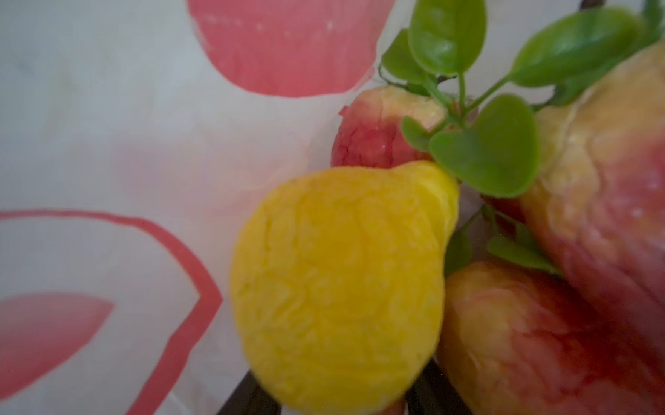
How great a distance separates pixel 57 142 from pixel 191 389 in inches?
8.10

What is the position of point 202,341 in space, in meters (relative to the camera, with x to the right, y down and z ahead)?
(-0.066, 0.064, 0.133)

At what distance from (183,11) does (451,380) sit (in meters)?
0.29

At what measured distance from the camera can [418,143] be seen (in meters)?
0.09

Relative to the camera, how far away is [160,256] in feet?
0.50

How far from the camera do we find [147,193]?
0.556 feet

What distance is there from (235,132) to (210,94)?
40 mm

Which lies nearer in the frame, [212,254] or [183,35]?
[212,254]

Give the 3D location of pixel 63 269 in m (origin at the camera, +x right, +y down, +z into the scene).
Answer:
(-0.167, 0.036, 0.166)

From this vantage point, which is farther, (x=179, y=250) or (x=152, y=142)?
(x=152, y=142)

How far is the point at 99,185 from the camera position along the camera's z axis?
0.594 feet

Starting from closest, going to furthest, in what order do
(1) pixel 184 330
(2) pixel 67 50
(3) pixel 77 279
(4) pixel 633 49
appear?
1. (4) pixel 633 49
2. (1) pixel 184 330
3. (3) pixel 77 279
4. (2) pixel 67 50

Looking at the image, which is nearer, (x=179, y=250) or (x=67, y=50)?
(x=179, y=250)

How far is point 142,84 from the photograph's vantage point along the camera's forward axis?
7.93 inches

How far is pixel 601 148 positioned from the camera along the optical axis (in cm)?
5.8

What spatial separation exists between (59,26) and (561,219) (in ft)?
1.32

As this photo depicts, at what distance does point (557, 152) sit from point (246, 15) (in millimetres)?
221

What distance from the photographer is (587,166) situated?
0.06 metres

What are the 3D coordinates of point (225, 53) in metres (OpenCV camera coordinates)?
(-0.078, -0.107, 0.191)

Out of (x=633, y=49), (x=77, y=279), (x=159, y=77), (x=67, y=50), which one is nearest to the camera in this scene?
(x=633, y=49)

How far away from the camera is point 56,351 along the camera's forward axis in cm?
14.6

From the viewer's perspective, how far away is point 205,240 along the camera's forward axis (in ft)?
0.49

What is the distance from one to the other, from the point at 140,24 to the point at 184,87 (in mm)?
92
